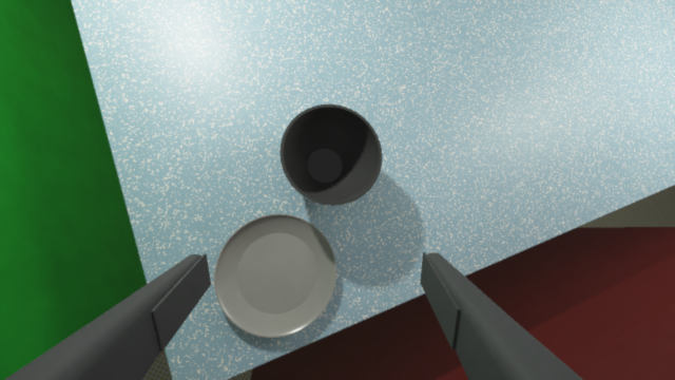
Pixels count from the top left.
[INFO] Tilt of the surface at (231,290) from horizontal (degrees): 20
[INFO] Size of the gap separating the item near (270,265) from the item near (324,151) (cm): 4.4
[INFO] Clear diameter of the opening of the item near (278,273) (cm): 19.5
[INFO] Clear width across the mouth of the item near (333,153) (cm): 15.3
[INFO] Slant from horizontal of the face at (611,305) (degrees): 90
